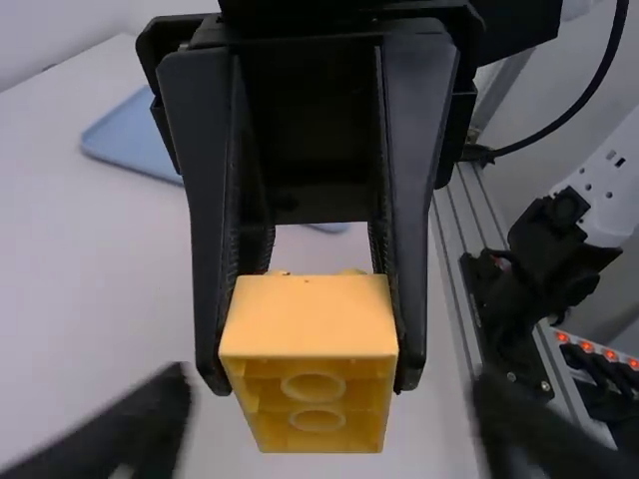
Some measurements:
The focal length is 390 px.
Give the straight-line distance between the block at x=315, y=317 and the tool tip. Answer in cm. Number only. 3.2
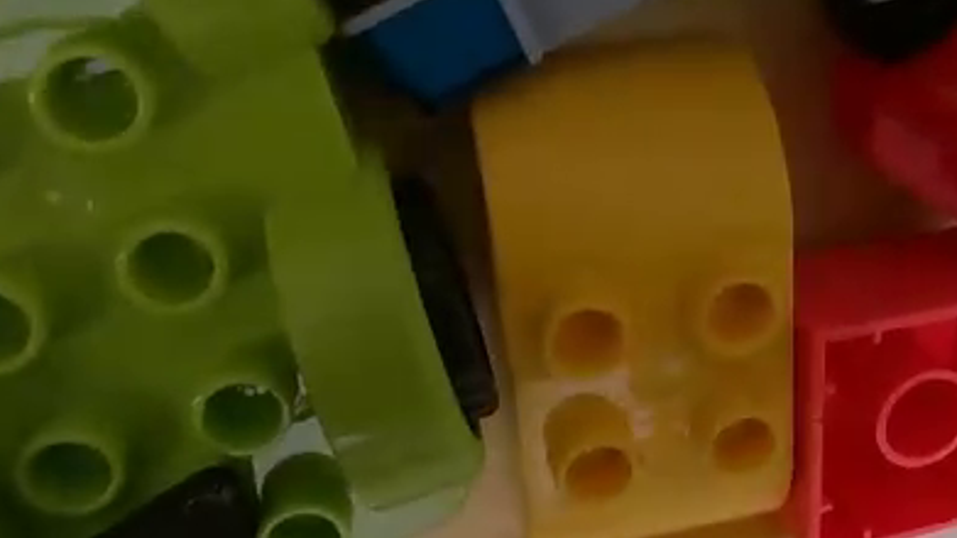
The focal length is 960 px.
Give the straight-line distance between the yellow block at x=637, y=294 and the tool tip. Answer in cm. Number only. 2.3
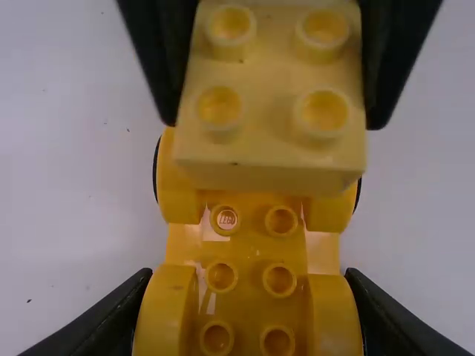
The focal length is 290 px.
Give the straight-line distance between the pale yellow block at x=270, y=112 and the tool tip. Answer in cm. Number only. 6.4
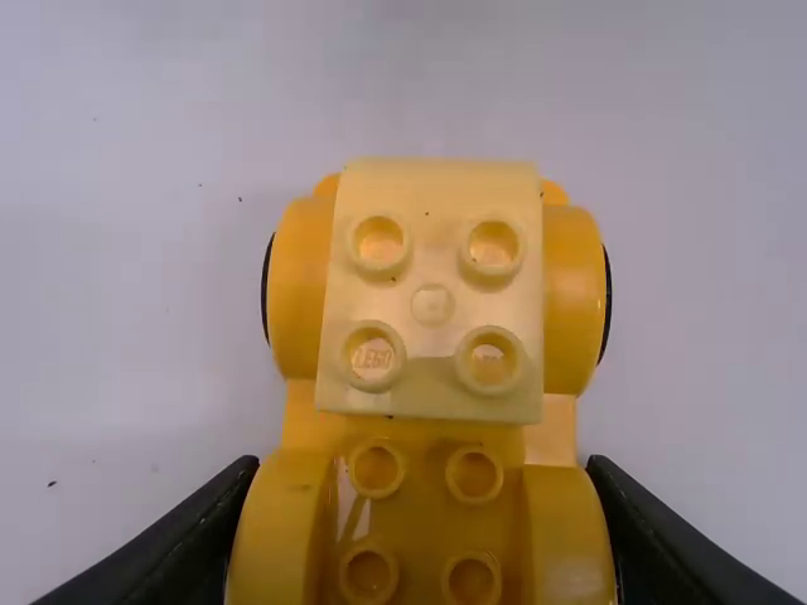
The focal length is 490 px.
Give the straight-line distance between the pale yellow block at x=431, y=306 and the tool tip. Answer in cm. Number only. 4.2
